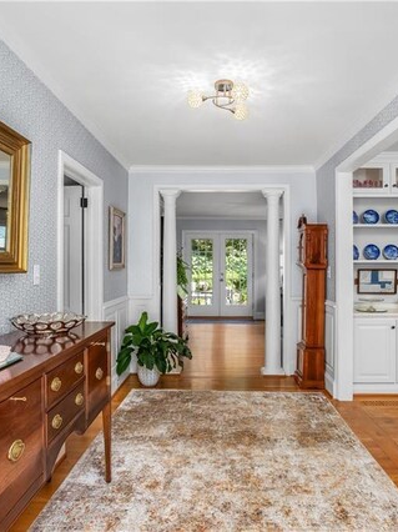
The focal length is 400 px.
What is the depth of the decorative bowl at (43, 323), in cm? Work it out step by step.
Edge pixels: (10, 322), (85, 319)
Physical size ≈ 35.1 cm
Size in pixels = √((85 - 10)² + (322 - 319)²) = 75 px
Distance = focal length × physical size / size in pixels = 400 × 35.1 / 75 = 187.2 cm
